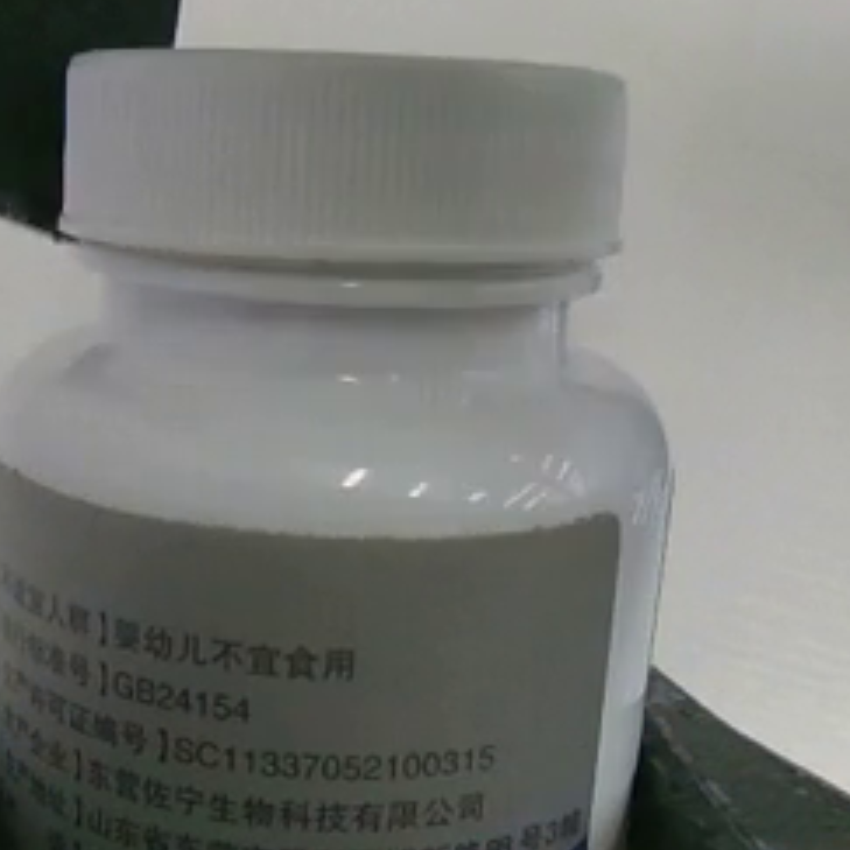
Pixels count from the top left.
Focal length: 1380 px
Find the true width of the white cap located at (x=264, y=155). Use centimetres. Probably around 1.2cm.
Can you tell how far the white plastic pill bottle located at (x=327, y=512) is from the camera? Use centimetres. It's 8.0cm away.
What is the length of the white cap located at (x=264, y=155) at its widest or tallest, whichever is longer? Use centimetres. I make the white cap located at (x=264, y=155) about 3.6cm.
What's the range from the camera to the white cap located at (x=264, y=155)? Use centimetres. Close to 8.1cm.
